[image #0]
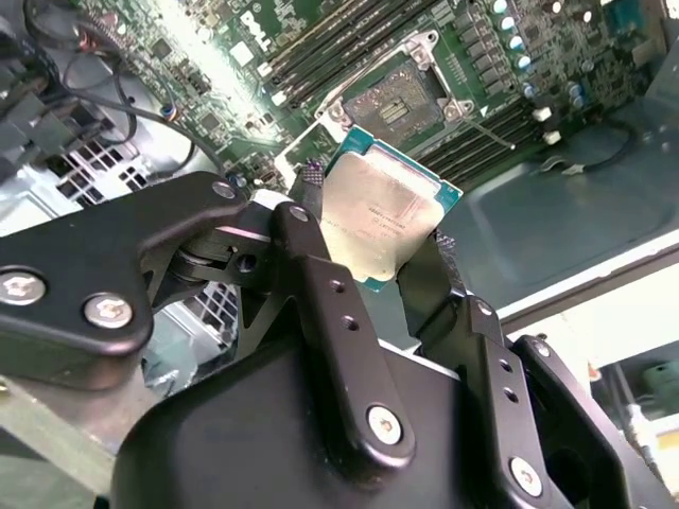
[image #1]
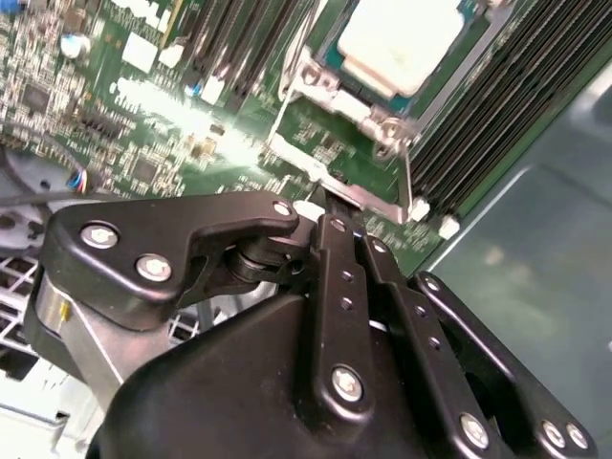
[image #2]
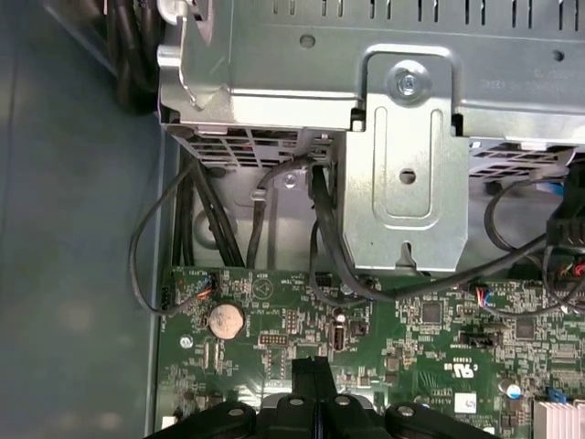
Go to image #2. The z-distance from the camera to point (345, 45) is 5.6 inches.
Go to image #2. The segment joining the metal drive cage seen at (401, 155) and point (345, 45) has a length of 1.9 inches.
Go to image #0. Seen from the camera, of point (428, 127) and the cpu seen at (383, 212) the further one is point (428, 127).
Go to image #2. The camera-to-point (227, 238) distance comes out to 9.0 inches.
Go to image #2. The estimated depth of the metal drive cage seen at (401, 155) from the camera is 5.5 inches.
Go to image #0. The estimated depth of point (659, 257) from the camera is 7.9 inches.
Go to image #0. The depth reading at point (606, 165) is 10.7 inches.
